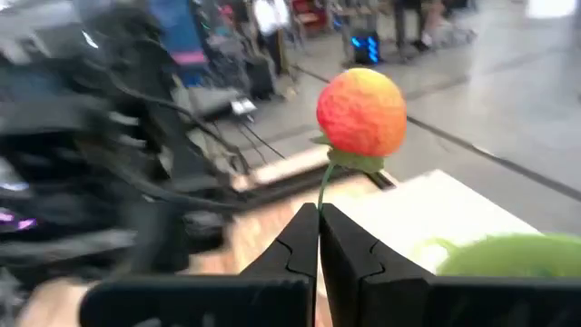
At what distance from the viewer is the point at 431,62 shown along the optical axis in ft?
13.882

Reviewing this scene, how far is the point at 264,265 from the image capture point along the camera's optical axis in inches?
2.43

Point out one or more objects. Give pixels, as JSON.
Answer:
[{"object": "red-orange fruit", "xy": [362, 112]}]

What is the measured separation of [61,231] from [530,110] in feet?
10.710

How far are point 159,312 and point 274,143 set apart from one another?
9.358ft

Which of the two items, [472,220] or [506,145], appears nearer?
[472,220]

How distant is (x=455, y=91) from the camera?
3189 mm

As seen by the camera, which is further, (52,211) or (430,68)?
(430,68)

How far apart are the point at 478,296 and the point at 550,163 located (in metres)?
2.484

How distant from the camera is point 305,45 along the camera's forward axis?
6.156m

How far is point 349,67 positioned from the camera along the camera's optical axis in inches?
178.86

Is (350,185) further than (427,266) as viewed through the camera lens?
Yes

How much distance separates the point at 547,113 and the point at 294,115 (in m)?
2.311

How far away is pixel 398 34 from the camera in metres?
4.451

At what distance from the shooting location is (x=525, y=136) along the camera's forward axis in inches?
86.78

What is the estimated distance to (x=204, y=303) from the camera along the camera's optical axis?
36mm

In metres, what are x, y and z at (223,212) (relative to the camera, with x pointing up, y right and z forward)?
(-0.032, -0.045, 0.200)

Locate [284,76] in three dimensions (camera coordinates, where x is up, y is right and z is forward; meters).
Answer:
(1.396, -0.091, 4.673)
